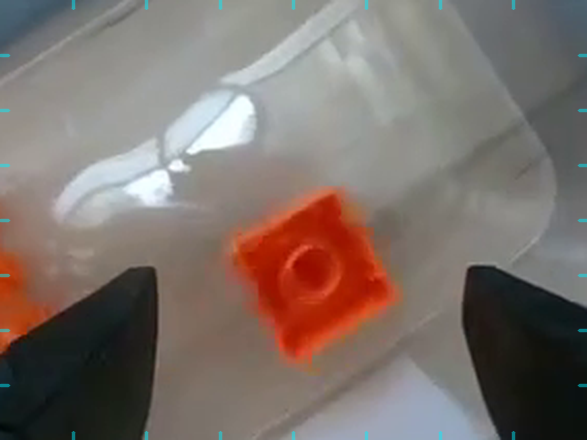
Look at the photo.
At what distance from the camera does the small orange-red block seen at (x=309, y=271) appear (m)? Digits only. 0.160
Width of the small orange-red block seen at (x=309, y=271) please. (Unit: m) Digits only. 0.031
